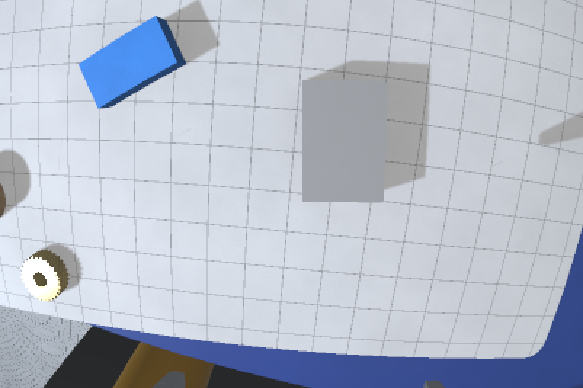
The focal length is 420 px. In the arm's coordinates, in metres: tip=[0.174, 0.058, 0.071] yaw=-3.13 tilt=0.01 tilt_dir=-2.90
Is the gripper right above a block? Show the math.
Block: pixel (343, 140)
Where the gripper would land: (306, 238)
Gap right in the image ≈ 0.017 m
Gap up in the image ≈ 0.059 m
Image right, in the arm's axes = (cos(yaw), sin(yaw)) = (cos(-3.13), sin(-3.13)) = (-1.000, -0.012)
Image up, in the arm's axes = (-sin(yaw), cos(yaw)) = (0.012, -1.000)
Move = gap right × image right + gap up × image up = 0.017 × (-1.000, -0.012) + 0.059 × (0.012, -1.000) = (-0.016, -0.059) m
Goal = tip + move = (0.174, 0.058) + (-0.016, -0.059) = (0.158, -0.001) m
Distance to move = √((-0.016)² + (-0.059)²) = 0.061 m
Lined up (within 0.02 m)? 0.061 ≥ 0.02, so no
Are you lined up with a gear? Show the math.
Gear: pixel (50, 269)
Where the gripper would land: (306, 238)
Gap right in the image ≈ -0.161 m
Gap up in the image ≈ -0.023 m
Image right, in the arm's axes = (cos(yaw), sin(yaw)) = (cos(-3.13), sin(-3.13)) = (-1.000, -0.012)
Image up, in the arm's axes = (-sin(yaw), cos(yaw)) = (0.012, -1.000)
Move = gap right × image right + gap up × image up = -0.161 × (-1.000, -0.012) + (-0.023) × (0.012, -1.000) = (0.161, 0.025) m
Goal = tip + move = (0.174, 0.058) + (0.161, 0.025) = (0.335, 0.083) m
Distance to move = √(0.161² + 0.025²) = 0.163 m
Lined up (within 0.02 m)? 0.163 ≥ 0.02, so no
